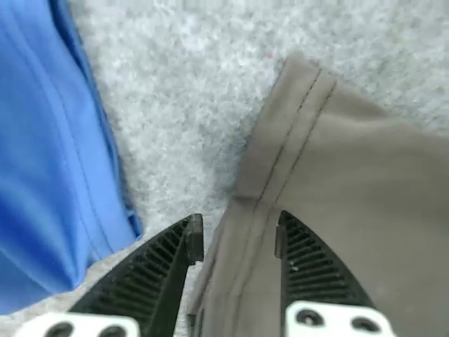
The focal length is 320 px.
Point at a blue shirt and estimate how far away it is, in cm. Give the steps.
Pixel: (42, 161)
Edges: (71, 18), (71, 290)
Span in the image = 290 - 18 = 272 px
Actual span ~ 10.3 cm
Depth = focal length * actual span / span in the image = 320 * 10.3 / 272 = 12.1 cm
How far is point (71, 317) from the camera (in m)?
0.072
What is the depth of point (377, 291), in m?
0.144
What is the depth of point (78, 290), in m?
0.167
